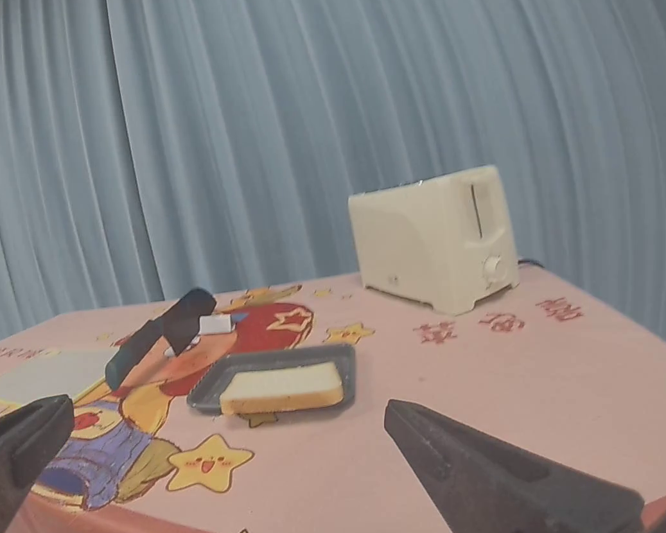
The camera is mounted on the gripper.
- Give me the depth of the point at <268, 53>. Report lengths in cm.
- 95.8 centimetres
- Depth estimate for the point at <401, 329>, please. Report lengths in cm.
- 39.2 centimetres
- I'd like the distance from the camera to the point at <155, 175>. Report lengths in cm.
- 110.8 centimetres
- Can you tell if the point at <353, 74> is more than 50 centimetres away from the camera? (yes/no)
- Yes
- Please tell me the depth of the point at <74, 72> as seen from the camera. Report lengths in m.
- 1.016 metres
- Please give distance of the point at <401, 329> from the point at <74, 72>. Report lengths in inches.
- 63.8 inches
